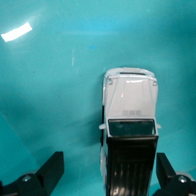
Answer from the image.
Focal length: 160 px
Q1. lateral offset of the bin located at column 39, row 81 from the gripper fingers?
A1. Probably 2.7 in to the left.

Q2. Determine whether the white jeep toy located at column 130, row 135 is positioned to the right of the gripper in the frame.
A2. yes

